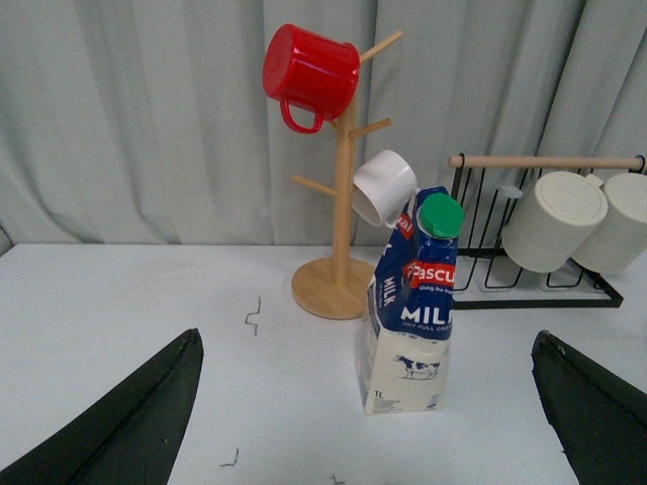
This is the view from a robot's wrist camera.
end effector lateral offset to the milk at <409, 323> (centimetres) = right: 6
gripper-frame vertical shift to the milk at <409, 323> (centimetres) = down: 13
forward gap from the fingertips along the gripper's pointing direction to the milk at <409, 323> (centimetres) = 16
